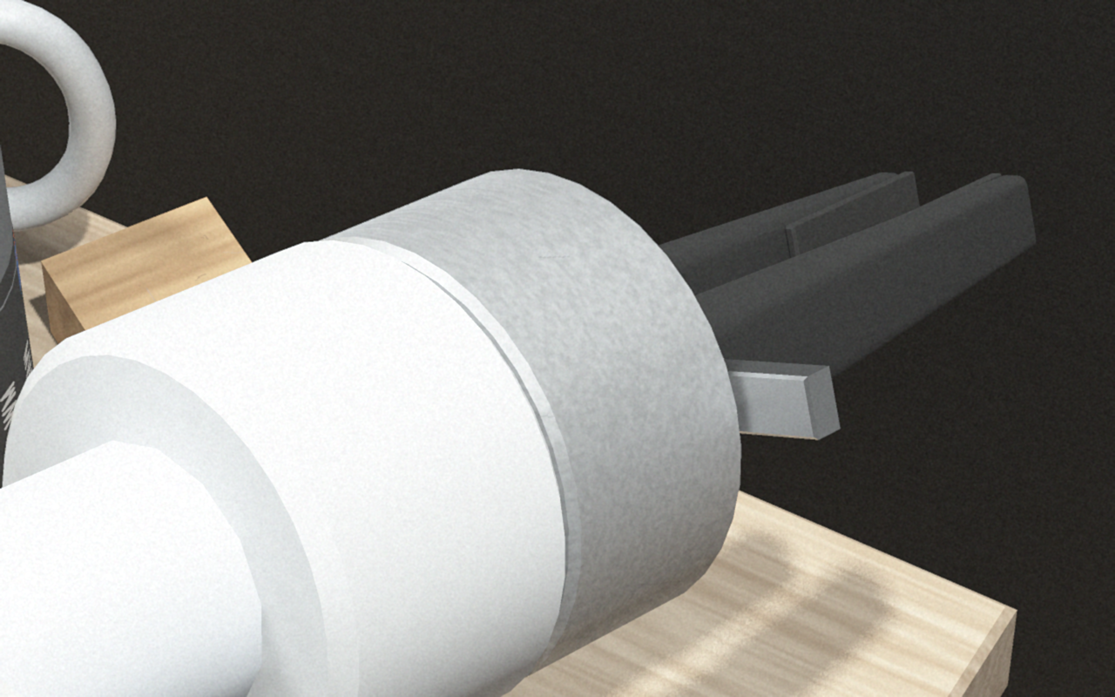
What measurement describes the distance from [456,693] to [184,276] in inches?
12.84

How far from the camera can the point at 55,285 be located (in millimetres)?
894

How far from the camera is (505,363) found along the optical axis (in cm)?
58.3

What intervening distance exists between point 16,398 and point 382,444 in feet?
0.790

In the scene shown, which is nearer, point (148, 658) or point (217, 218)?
point (148, 658)

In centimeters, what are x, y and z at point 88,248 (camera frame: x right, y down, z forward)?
(-10.3, -2.2, 90.0)

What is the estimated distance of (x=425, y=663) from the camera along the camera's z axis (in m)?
0.570

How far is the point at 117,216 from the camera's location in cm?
156.6

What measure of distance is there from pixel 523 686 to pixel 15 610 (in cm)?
31.7

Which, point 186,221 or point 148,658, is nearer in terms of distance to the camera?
point 148,658

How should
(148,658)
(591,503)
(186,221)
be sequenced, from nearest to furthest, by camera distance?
(148,658)
(591,503)
(186,221)

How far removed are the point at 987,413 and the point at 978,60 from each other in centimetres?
15.7

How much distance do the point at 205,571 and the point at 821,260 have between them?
0.438ft

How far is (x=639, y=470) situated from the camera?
1.955 feet

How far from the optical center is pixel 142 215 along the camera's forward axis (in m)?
1.557

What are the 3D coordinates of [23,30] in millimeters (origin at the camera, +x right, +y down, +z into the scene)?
(-113, -67, 861)

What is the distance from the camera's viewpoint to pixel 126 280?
89.4cm

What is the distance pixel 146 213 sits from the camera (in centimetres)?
155.5

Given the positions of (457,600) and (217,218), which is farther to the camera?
(217,218)

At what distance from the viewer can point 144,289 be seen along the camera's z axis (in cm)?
89.2

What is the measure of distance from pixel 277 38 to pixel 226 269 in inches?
21.81

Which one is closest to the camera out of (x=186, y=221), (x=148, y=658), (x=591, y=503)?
(x=148, y=658)

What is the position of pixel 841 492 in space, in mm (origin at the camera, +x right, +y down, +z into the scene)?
(100, 51, 1448)
